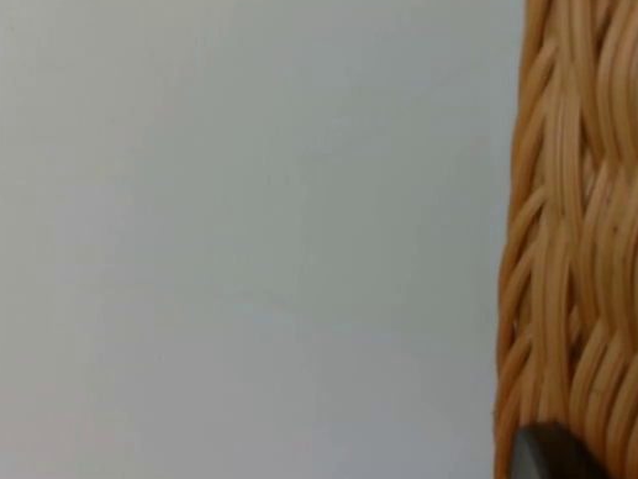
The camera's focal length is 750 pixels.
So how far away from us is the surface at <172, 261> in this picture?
213 mm
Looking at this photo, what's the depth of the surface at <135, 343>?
211 mm
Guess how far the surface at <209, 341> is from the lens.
219 mm
